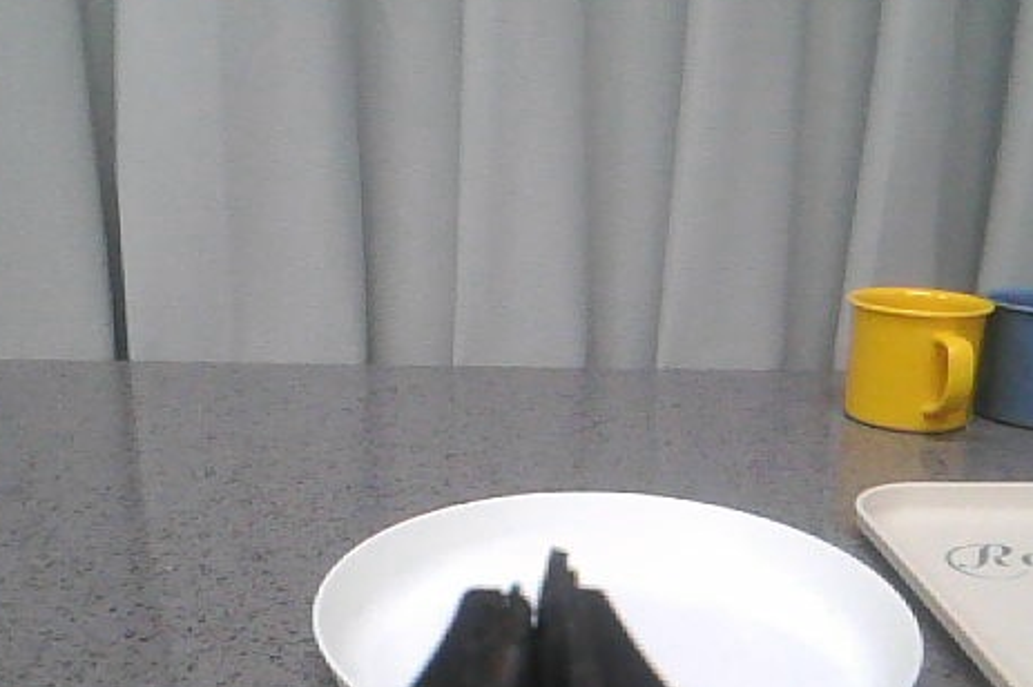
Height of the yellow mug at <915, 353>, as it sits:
2.7 in
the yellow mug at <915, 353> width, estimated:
2.7 in
